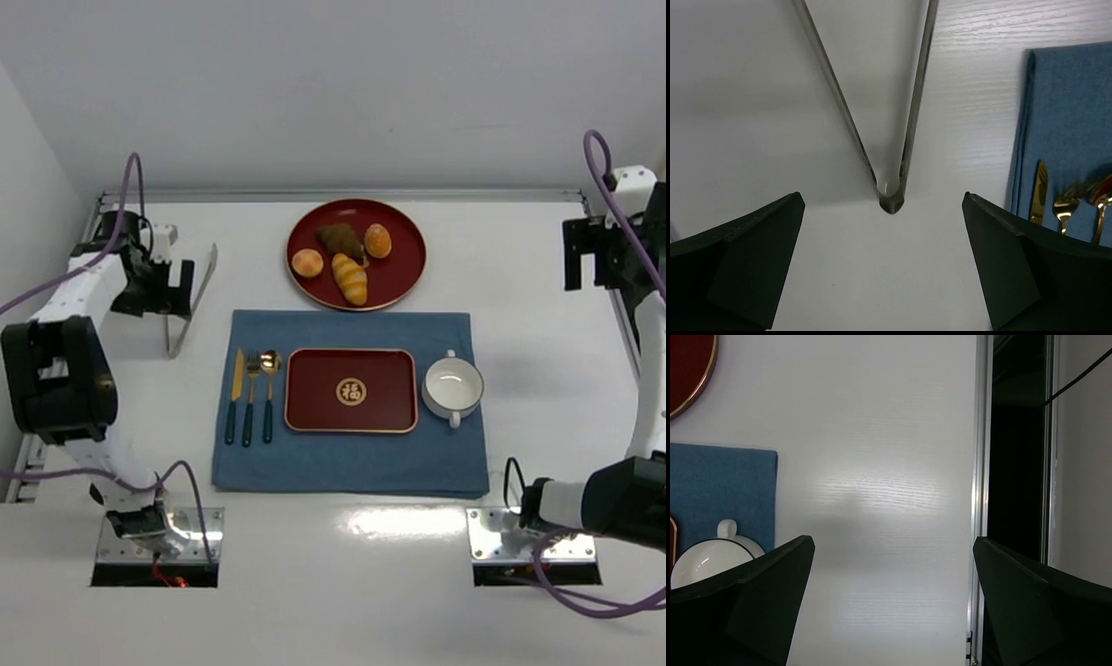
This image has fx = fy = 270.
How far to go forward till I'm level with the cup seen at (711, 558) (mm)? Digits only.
97

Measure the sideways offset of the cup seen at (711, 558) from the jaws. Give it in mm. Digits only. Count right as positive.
-237

